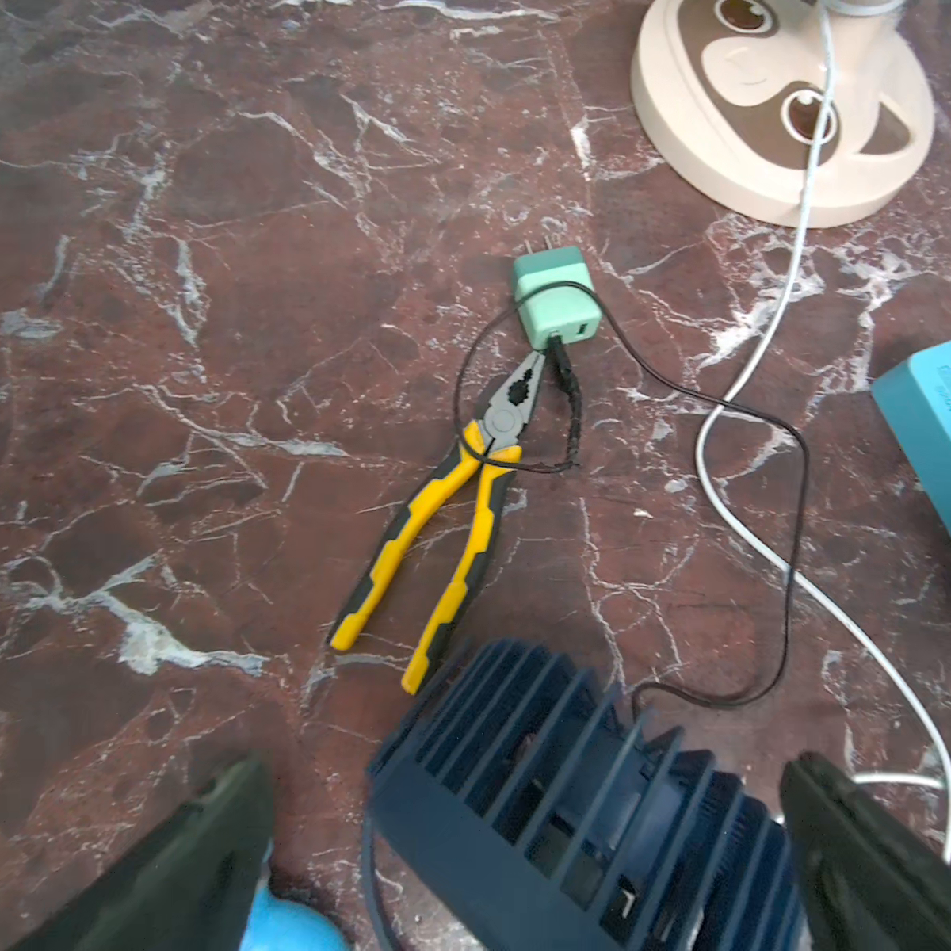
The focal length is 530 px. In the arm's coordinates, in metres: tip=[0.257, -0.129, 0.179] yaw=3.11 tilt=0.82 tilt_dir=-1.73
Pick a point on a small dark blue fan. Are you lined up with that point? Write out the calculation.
Small dark blue fan: pixel (574, 806)
Where the gripper would land, going straight down: (500, 740)
Offset right in the image ≈ 0.018 m
Offset up in the image ≈ -0.013 m
Image right, in the arm's axes = (cos(yaw), sin(yaw)) = (cos(3.11), sin(3.11)) = (-1.000, 0.032)
Image up, in the arm's axes = (-sin(yaw), cos(yaw)) = (-0.032, -1.000)
Move = offset right × image right + offset up × image up = 0.018 × (-1.000, 0.032) + (-0.013) × (-0.032, -1.000) = (-0.018, 0.014) m
New position = tip + move = (0.257, -0.129) + (-0.018, 0.014) = (0.239, -0.115) m
Length of the move = √((-0.018)² + 0.014²) = 0.023 m
Lined up (within 0.02 m)? 0.023 ≥ 0.02, so no
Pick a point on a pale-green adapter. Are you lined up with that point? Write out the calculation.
Pale-green adapter: pixel (553, 300)
Where the gripper would land, going straight down: (500, 740)
Offset right in the image ≈ 0.035 m
Offset up in the image ≈ 0.200 m
Image right, in the arm's axes = (cos(yaw), sin(yaw)) = (cos(3.11), sin(3.11)) = (-1.000, 0.032)
Image up, in the arm's axes = (-sin(yaw), cos(yaw)) = (-0.032, -1.000)
Move = offset right × image right + offset up × image up = 0.035 × (-1.000, 0.032) + 0.200 × (-0.032, -1.000) = (-0.041, -0.199) m
New position = tip + move = (0.257, -0.129) + (-0.041, -0.199) = (0.216, -0.328) m
Length of the move = √((-0.041)² + (-0.199)²) = 0.203 m
Lined up (within 0.02 m)? 0.203 ≥ 0.02, so no
